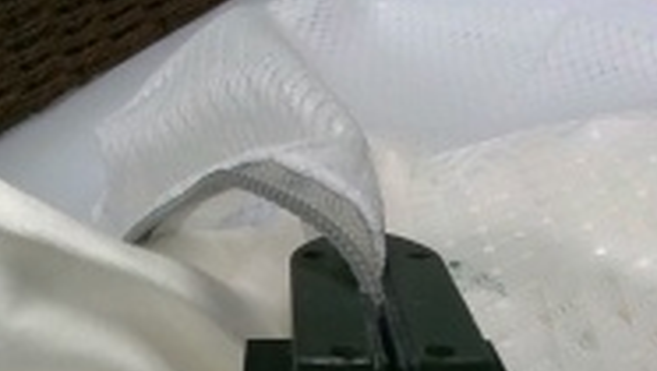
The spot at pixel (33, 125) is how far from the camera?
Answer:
Roughly 13.4 in.
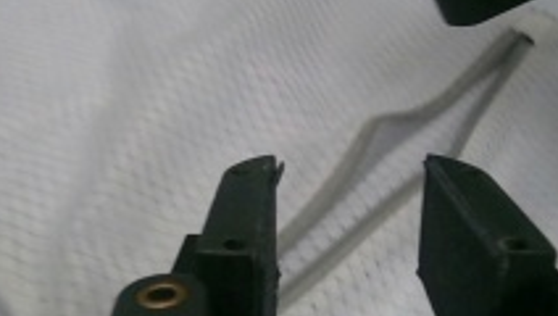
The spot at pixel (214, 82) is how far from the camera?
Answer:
Roughly 10.0 in.
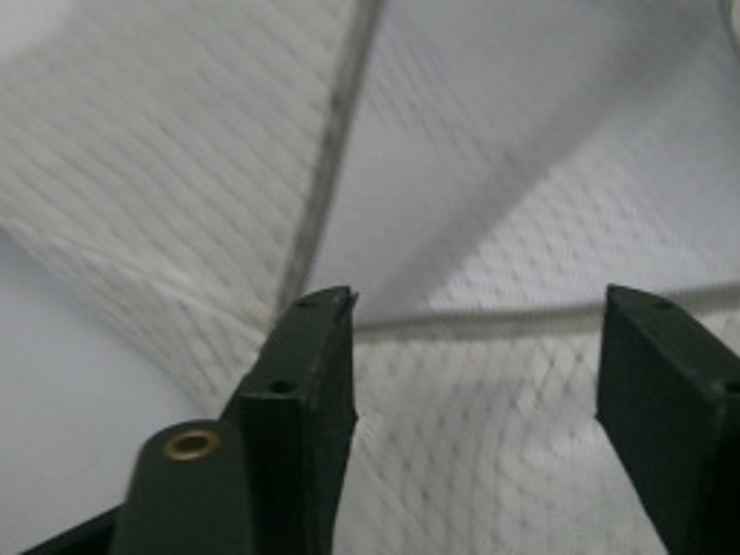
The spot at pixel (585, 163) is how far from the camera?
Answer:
Roughly 7.9 in.
